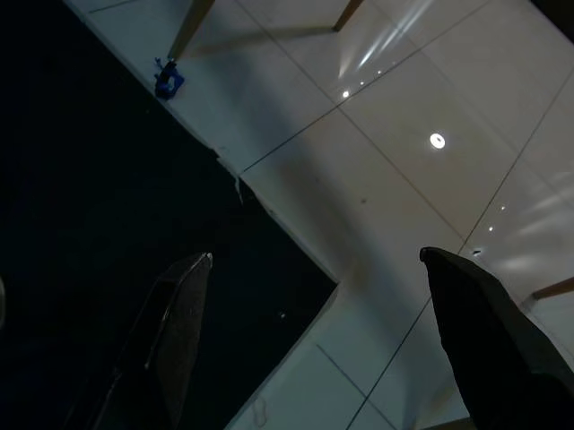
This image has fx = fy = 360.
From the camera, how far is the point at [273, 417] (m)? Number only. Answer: 0.710
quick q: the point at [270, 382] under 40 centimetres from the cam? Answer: No
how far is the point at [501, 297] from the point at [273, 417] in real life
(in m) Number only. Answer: 0.745
